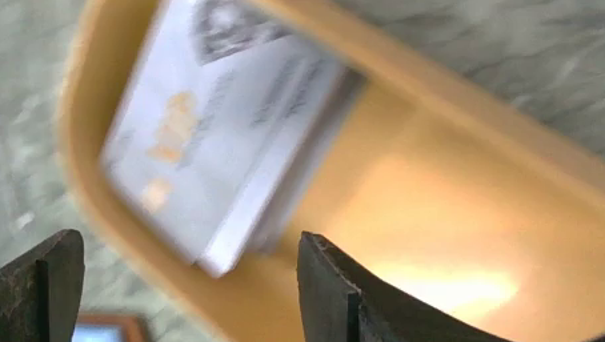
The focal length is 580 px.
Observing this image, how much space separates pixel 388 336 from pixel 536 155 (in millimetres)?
67

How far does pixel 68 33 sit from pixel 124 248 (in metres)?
0.112

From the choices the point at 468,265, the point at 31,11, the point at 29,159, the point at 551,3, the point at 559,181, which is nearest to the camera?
the point at 559,181

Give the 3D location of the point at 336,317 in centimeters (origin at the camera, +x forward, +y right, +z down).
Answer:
(10.3, 0.5, 2.6)

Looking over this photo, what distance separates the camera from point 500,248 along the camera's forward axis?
0.178m

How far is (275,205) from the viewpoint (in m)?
0.196

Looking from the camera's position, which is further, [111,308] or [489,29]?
[111,308]

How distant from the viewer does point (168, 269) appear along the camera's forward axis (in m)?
0.195

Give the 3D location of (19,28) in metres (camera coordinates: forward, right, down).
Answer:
(0.262, -0.137, -0.069)

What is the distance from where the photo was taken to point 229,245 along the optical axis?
0.189 meters

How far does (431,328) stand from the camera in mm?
86

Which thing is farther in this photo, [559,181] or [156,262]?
[156,262]

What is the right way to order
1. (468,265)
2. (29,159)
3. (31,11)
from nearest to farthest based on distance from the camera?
(468,265), (31,11), (29,159)

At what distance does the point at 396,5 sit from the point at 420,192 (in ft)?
0.187

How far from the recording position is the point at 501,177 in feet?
0.568

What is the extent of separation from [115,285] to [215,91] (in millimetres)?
137

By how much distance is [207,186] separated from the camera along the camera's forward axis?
18.8 cm

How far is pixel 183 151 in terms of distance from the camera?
19.0 cm

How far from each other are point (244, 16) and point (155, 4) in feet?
0.133

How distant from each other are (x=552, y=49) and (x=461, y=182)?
43 millimetres

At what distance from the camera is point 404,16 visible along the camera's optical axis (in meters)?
0.179

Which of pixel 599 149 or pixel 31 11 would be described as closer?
pixel 599 149

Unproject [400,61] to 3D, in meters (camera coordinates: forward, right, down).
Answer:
(0.150, 0.024, -0.027)
